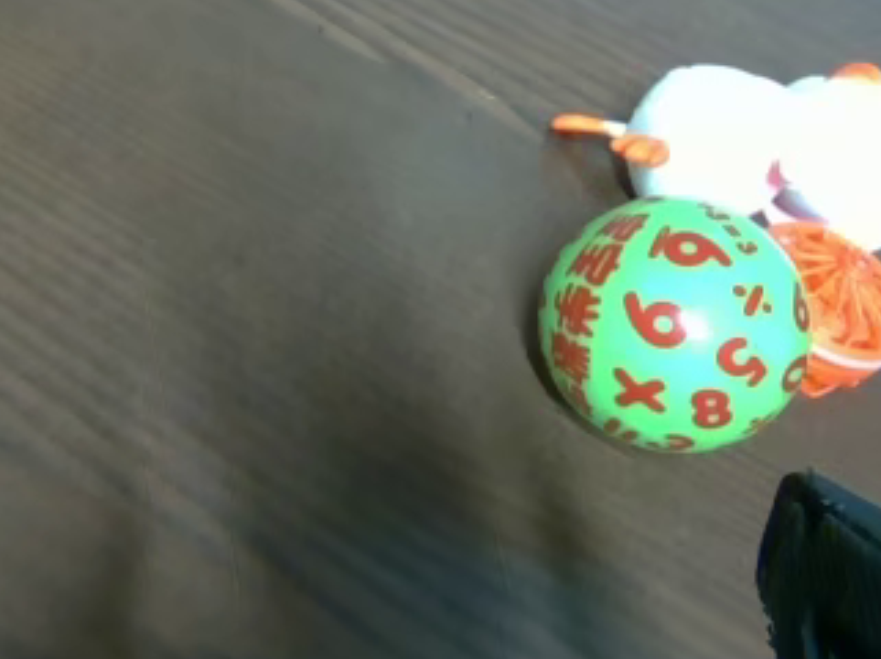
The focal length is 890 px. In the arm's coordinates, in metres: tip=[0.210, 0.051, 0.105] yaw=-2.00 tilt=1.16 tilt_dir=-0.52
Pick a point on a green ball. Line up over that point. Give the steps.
Green ball: pixel (676, 341)
Where the gripper would land: below the picture
Gap right in the picture ≈ 0.098 m
Gap up in the picture ≈ 0.071 m
Picture right, in the arm's axes = (cos(yaw), sin(yaw)) = (cos(-2.00), sin(-2.00)) = (-0.416, -0.909)
Picture up, in the arm's axes = (-sin(yaw), cos(yaw)) = (0.909, -0.416)
Move = gap right · picture right + gap up · picture up = 0.098 · (-0.416, -0.909) + 0.071 · (0.909, -0.416) = (0.024, -0.119) m
Goal = tip + move = (0.210, 0.051) + (0.024, -0.119) = (0.234, -0.068) m
Distance to move = √(0.024² + (-0.119)²) = 0.121 m
Lined up before moving (within 0.02 m)? 0.121 ≥ 0.02, so no
